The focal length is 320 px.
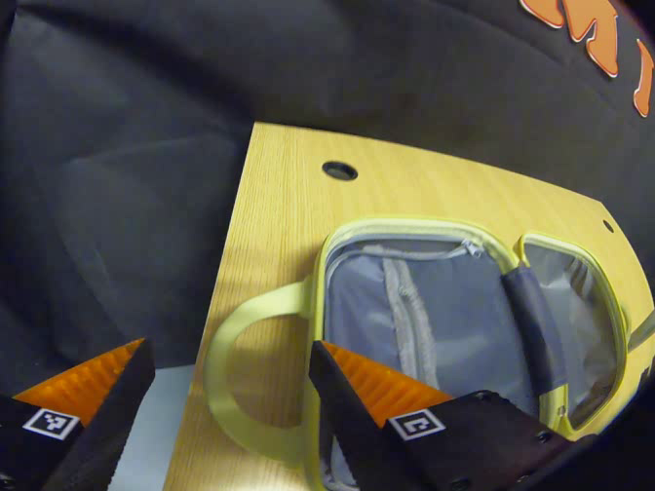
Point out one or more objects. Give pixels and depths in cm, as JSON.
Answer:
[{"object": "pale yellow suitcase", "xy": [468, 319], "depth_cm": 27.7}, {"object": "wooden table", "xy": [292, 190], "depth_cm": 38.2}]

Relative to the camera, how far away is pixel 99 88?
31.2 cm

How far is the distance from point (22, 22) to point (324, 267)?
545 mm

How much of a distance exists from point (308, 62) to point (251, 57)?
0.088 meters

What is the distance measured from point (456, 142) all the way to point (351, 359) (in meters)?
0.563

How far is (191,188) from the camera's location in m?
0.506

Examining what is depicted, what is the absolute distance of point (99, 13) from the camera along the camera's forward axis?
8.81 inches

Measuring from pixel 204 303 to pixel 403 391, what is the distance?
2.285ft

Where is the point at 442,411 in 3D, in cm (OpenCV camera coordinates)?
(4.2, 6.0, 8.4)

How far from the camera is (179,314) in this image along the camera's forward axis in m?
0.705

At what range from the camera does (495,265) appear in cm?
32.8

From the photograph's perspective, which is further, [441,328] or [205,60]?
[205,60]

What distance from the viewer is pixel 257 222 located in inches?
13.02

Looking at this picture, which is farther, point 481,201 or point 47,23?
point 481,201

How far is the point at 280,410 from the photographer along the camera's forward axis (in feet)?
0.633

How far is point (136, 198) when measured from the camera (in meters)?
0.464

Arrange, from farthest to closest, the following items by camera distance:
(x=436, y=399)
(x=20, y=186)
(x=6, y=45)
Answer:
(x=20, y=186) → (x=6, y=45) → (x=436, y=399)

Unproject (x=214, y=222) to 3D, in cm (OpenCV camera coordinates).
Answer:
(-21.8, -5.0, 57.5)
